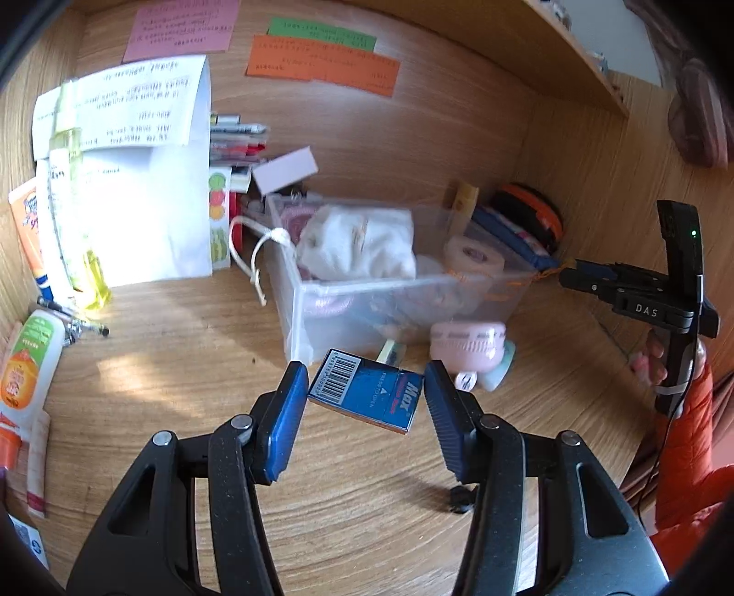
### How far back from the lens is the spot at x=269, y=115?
It's roughly 0.298 meters from the lens.

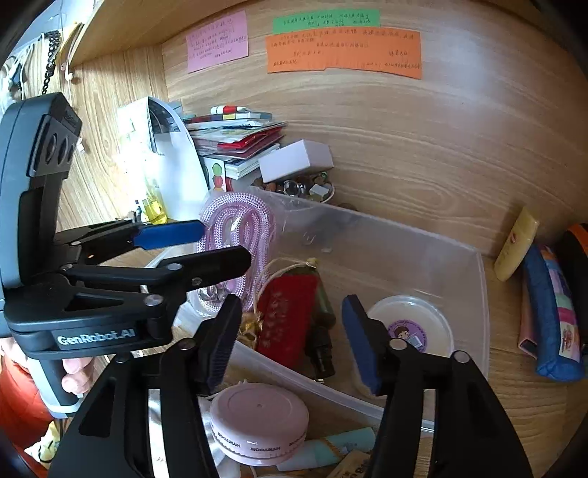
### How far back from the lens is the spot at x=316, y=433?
It's roughly 0.127 meters from the lens.

